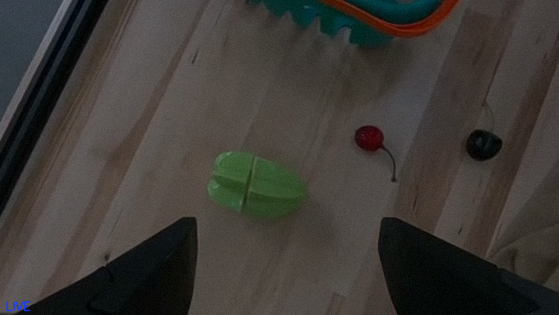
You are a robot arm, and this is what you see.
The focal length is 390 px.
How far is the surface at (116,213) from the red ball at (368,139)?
About 23.3 centimetres
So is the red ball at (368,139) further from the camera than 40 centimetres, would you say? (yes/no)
No
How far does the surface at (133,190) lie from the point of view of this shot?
About 35.0 centimetres
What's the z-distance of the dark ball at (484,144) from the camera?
About 32.6 centimetres
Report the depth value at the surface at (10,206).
About 35.3 centimetres
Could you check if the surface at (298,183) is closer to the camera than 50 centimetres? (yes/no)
Yes
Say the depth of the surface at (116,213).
About 34.7 centimetres
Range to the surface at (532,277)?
About 31.4 centimetres
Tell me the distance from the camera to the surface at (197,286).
About 33.3 centimetres
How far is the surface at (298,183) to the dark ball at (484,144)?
About 15.5 centimetres
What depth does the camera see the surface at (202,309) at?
About 32.9 centimetres
